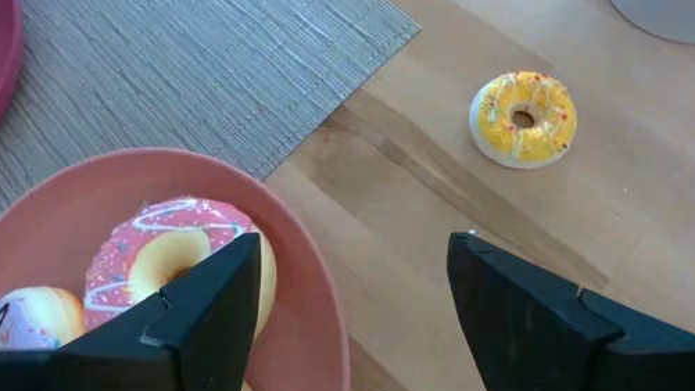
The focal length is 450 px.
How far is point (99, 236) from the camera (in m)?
0.235
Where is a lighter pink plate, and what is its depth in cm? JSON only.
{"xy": [35, 250], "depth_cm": 23.1}
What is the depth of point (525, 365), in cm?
7.6
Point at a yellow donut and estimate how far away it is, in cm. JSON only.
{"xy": [522, 94], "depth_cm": 21.8}
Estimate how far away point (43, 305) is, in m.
0.187
